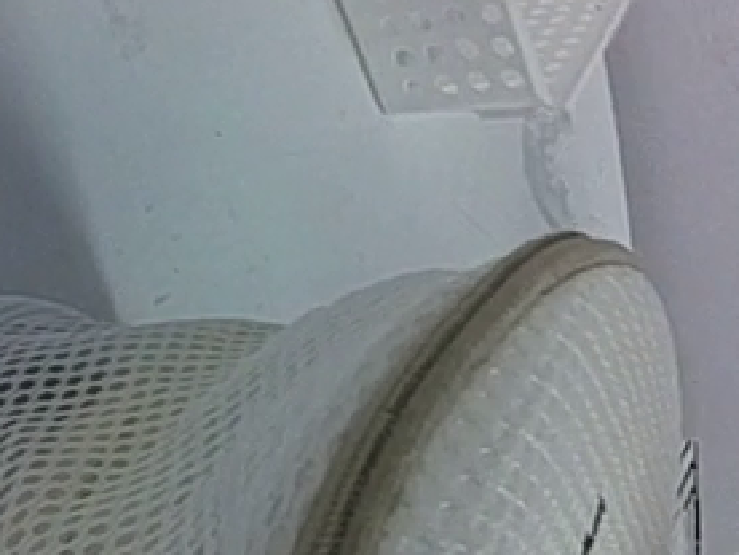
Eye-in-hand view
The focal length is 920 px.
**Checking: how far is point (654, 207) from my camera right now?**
738 mm.

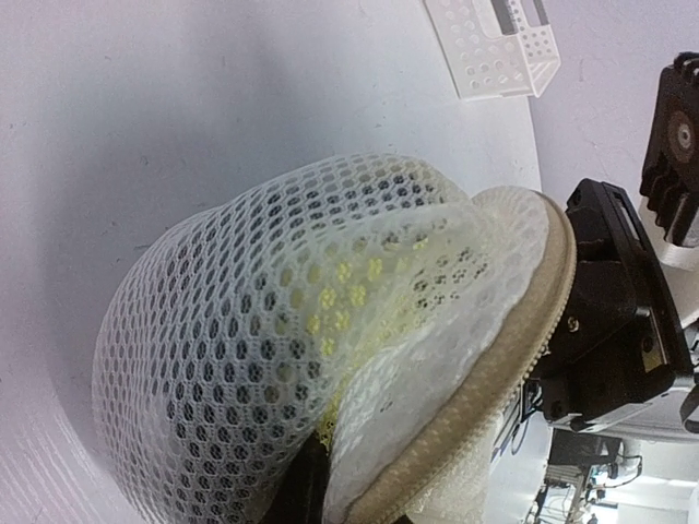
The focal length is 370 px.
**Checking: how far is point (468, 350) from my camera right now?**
62 mm.

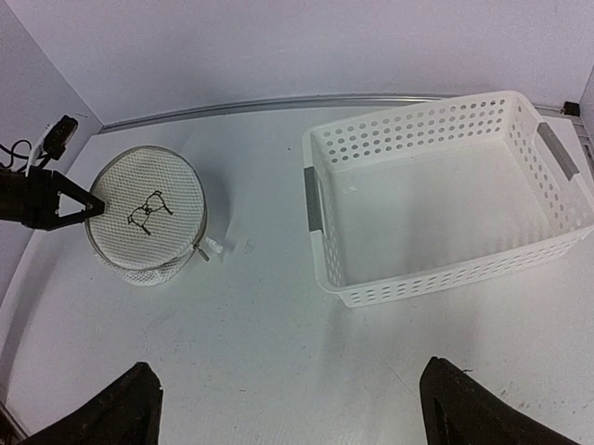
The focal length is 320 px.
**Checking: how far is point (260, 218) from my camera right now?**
429 mm.

